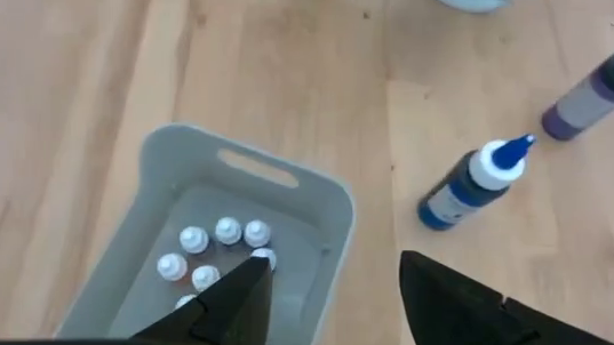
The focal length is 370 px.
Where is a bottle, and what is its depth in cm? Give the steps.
Position in the image: (488, 167)
Edges: (463, 155), (491, 200)
Apparent size = sqrt((491 - 463)**2 + (200 - 155)**2) = 53 px
Physical size ~ 3.2 cm
Distance from the camera = focal length * physical size / apparent size = 370 * 3.2 / 53 = 22.3 cm
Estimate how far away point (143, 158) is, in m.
0.23
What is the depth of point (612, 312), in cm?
27.2
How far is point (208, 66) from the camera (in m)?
0.32
